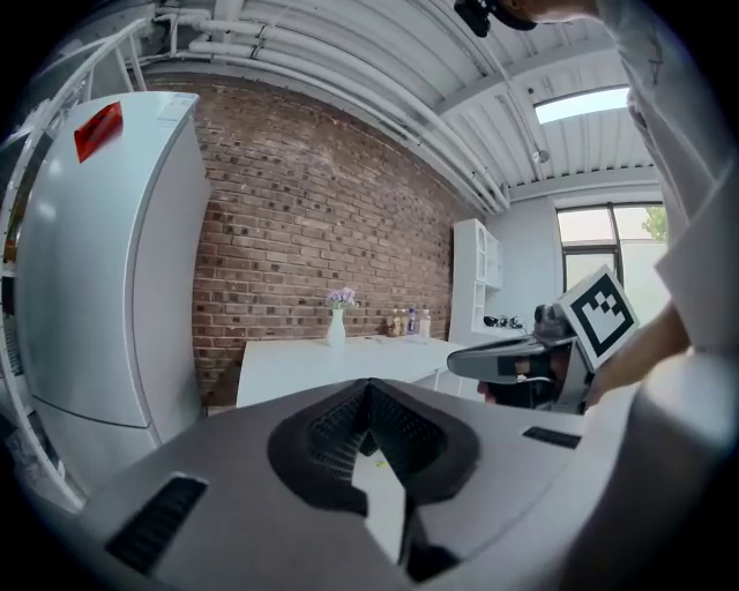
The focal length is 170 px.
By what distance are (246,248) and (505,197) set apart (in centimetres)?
334.4

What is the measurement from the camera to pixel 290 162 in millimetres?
866

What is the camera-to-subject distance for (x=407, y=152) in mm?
1456

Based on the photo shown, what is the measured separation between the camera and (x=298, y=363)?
0.654 meters

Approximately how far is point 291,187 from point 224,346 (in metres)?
0.970

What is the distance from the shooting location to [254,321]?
2.693 feet

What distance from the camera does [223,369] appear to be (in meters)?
0.718

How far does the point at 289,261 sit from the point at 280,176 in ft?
1.735

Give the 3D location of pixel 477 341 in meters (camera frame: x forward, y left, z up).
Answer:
(1.514, -1.017, -0.436)

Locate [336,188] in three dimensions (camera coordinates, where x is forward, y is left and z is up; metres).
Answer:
(1.057, 0.240, 0.726)

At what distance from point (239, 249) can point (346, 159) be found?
0.968 meters

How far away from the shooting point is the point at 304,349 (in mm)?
820

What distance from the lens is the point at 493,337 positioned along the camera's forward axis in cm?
139.4

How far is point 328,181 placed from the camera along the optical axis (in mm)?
1022

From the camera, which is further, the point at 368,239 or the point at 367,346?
the point at 368,239

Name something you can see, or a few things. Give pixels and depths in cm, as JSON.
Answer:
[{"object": "desk", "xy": [323, 367], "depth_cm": 64.4}]

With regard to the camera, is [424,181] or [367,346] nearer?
[367,346]

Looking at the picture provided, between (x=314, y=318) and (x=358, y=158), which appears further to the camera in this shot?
(x=358, y=158)
